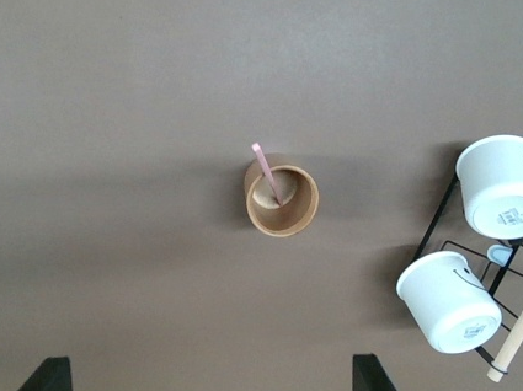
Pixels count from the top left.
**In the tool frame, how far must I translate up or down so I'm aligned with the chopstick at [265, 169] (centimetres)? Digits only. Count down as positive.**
-3.5

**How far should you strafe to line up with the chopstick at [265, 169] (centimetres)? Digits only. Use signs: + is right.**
3.8

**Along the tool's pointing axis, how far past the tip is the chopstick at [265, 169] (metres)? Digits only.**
0.400

